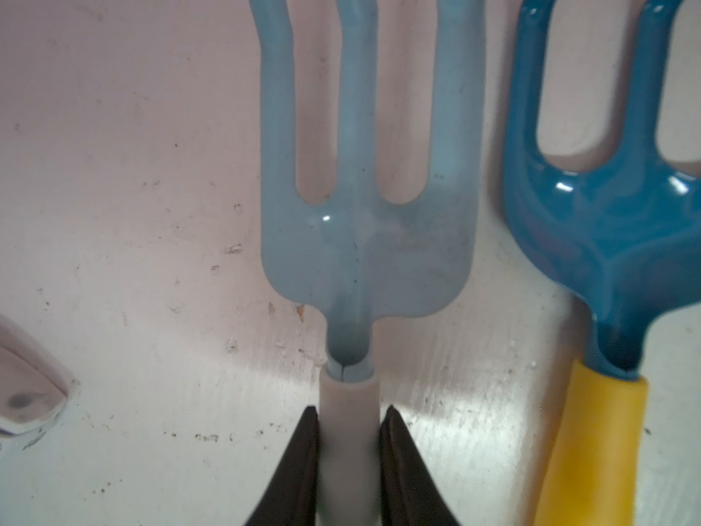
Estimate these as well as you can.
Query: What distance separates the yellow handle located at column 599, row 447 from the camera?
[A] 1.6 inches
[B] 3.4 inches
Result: B
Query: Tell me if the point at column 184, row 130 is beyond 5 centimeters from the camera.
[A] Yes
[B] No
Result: A
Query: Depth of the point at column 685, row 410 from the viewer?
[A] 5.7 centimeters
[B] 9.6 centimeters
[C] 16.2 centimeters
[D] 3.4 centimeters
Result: B
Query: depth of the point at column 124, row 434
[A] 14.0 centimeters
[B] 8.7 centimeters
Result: A
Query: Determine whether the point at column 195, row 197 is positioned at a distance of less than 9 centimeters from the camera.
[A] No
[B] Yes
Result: A
